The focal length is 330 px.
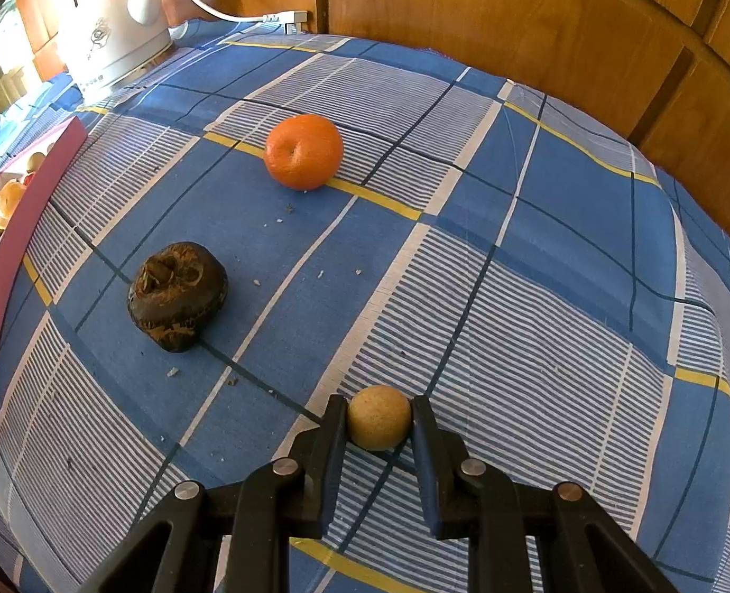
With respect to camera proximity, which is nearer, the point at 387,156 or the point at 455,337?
the point at 455,337

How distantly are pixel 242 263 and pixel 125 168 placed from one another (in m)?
0.152

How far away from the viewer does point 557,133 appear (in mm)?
210

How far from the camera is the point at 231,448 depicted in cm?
11.2

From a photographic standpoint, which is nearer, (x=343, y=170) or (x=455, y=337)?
(x=455, y=337)

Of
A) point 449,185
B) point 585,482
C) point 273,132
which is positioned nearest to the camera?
point 585,482

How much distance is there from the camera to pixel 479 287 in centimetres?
14.6

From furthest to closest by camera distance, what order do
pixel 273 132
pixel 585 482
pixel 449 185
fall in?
pixel 449 185 > pixel 273 132 > pixel 585 482

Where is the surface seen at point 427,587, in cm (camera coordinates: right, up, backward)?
(2.3, -11.3, -8.6)

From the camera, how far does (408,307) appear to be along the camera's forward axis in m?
0.141

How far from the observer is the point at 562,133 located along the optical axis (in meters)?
0.211

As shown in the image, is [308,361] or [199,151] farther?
[199,151]

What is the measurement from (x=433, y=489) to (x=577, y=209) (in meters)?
0.190

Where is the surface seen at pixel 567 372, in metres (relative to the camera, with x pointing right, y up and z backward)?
(0.096, -0.035, -0.129)

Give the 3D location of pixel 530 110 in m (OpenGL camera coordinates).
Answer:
(0.138, 0.162, -0.219)

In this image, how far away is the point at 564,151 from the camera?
0.654 ft

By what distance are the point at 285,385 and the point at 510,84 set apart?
30.5cm

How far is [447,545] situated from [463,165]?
0.655ft

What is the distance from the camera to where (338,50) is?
0.256m

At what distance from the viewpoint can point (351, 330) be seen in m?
0.136

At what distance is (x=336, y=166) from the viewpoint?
0.516 ft

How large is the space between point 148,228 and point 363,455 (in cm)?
16.9

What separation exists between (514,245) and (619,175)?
0.153 meters
